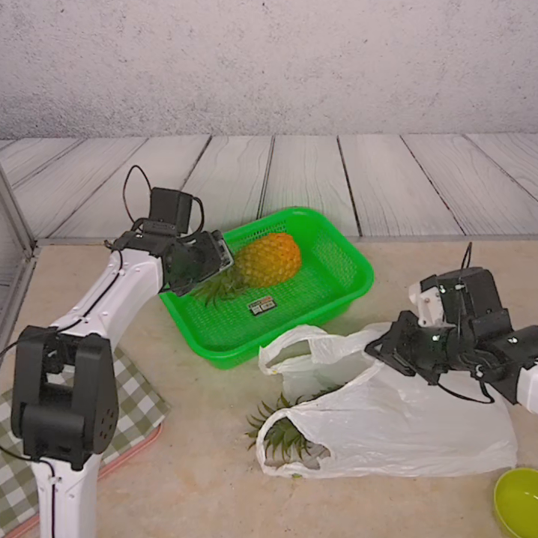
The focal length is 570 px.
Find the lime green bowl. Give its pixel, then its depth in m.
(533, 508), 0.854 m
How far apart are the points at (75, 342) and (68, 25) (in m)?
0.602
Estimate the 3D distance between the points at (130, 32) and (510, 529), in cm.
95.7
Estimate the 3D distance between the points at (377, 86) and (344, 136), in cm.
11.6
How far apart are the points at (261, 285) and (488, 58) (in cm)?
56.6
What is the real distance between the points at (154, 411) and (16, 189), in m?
0.567
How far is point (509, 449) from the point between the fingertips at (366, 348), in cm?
27.6
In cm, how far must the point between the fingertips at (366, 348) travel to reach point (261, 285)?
31.5
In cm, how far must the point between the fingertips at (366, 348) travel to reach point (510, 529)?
32.0
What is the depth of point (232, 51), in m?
0.957
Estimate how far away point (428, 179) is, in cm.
116.1
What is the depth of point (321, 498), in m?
0.878
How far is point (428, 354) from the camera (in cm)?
72.6
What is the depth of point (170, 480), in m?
0.899
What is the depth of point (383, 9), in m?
0.907
